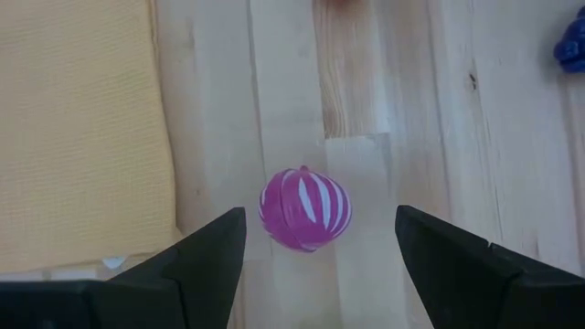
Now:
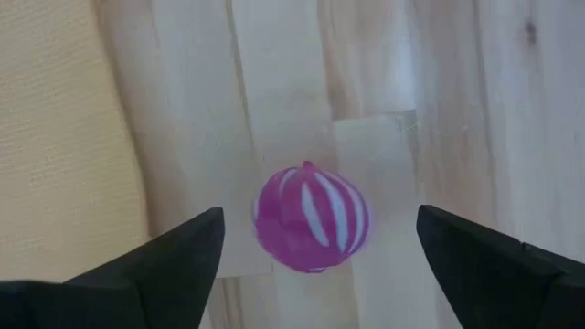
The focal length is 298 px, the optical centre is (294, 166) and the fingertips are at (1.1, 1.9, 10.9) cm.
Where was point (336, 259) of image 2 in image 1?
[322, 236]
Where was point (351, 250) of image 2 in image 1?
[334, 229]
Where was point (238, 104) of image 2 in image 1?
[253, 123]
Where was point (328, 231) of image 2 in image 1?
[317, 214]
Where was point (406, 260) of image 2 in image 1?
[380, 254]
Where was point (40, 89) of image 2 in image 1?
[106, 102]
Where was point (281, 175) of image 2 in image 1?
[283, 173]
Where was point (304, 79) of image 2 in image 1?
[305, 105]
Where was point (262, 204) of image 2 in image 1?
[268, 194]
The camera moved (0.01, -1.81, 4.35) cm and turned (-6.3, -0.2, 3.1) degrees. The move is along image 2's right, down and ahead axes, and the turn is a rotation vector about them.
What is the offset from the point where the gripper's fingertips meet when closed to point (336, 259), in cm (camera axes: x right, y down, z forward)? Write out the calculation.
Same point in image 1: (322, 236)
Lens distortion: small
Corrected for the turn = (322, 236) rotated by (6.3, 0.2, -3.1) degrees = (325, 201)
Shift in y = 201 - 259 = -58 px
Pixels from centre = 201 - 166 = 35 px
Depth = (focal length * move down - pixels from centre * move ahead) / shift = (298 * (-1.81) - 35 * 4.35) / (-58) = (-539.38 - 152.25) / (-58) = -691.63 / (-58) = 11.9 cm
Right of the camera = (x - centre x) * depth / focal length = (336 - 294) * 11.9 / 298 = 1.7 cm
Down from the camera = (y - centre y) * depth / focal length = (259 - 166) * 11.9 / 298 = 3.7 cm
Offset = (right, down, depth) - fingertips = (1.7, 3.7, 11.9) - (1.1, 1.9, 10.9) = (0.6, 1.8, 1.0) cm
Would closing now pinch that exact spot? no
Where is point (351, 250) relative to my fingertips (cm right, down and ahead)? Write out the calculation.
Same point in image 1: (334, 229)
Lens distortion: small
Corrected for the turn = (334, 229) rotated by (6.3, 0.2, -3.1) degrees = (337, 193)
Shift in y = 193 - 250 = -57 px
Pixels from centre = 193 - 166 = 27 px
Depth = (focal length * move down - pixels from centre * move ahead) / shift = (298 * (-1.81) - 27 * 4.35) / (-57) = (-539.38 - 117.45) / (-57) = -656.83 / (-57) = 11.5 cm
Right of the camera = (x - centre x) * depth / focal length = (351 - 294) * 11.5 / 298 = 2.2 cm
Down from the camera = (y - centre y) * depth / focal length = (250 - 166) * 11.5 / 298 = 3.2 cm
Offset = (right, down, depth) - fingertips = (2.2, 3.2, 11.5) - (1.1, 1.9, 10.9) = (1.1, 1.3, 0.6) cm
Would closing now pinch that exact spot? maybe
